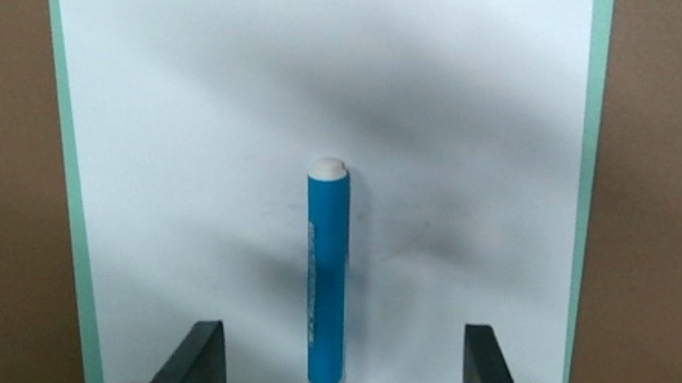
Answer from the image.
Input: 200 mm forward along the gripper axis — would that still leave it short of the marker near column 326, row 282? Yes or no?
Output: no
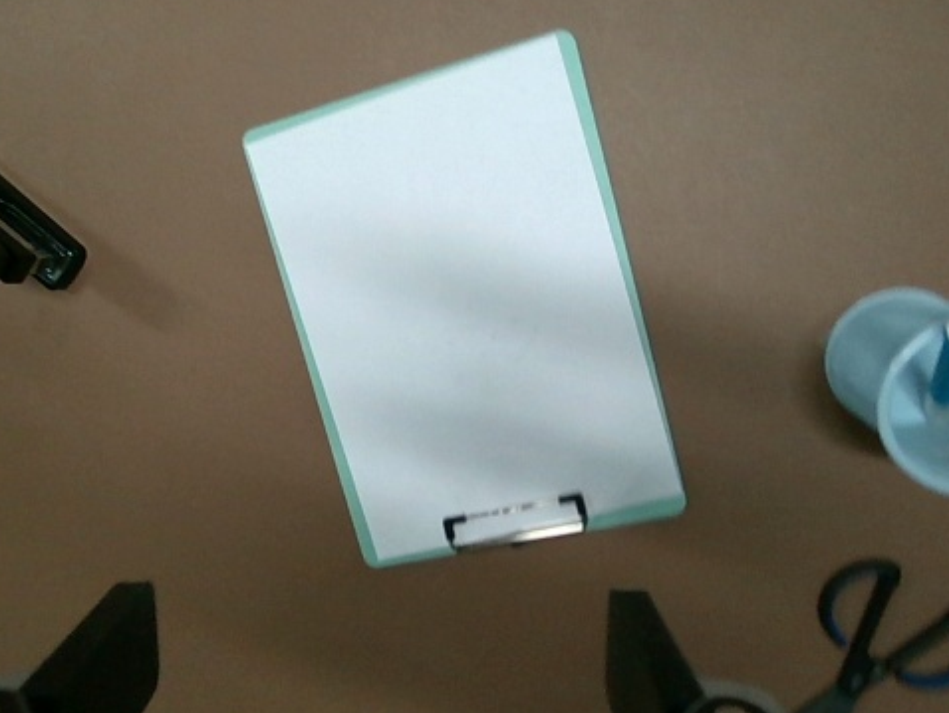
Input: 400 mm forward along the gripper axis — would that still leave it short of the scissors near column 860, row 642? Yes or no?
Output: no
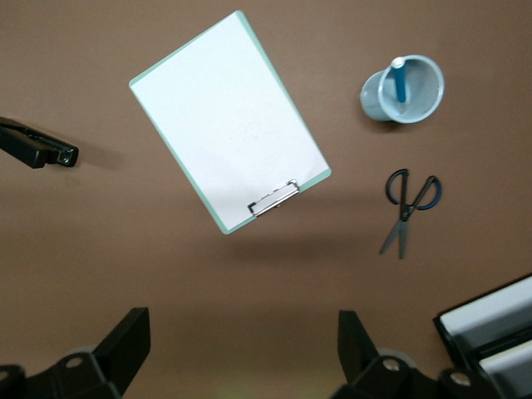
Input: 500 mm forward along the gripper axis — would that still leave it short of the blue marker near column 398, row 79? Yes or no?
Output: no
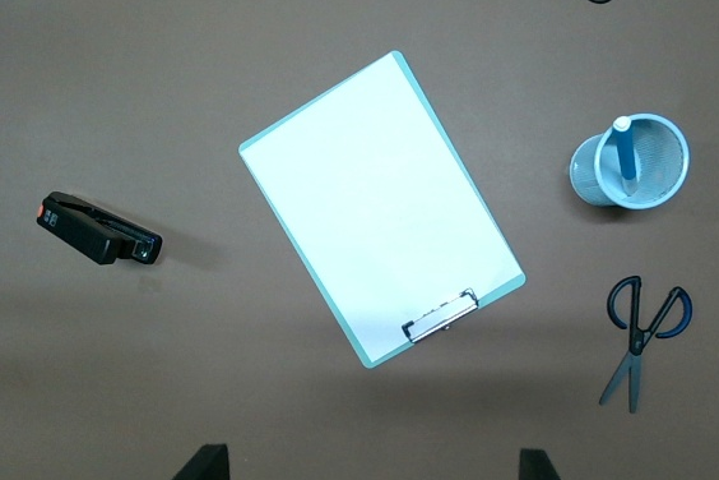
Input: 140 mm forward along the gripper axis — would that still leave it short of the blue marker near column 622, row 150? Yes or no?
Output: yes
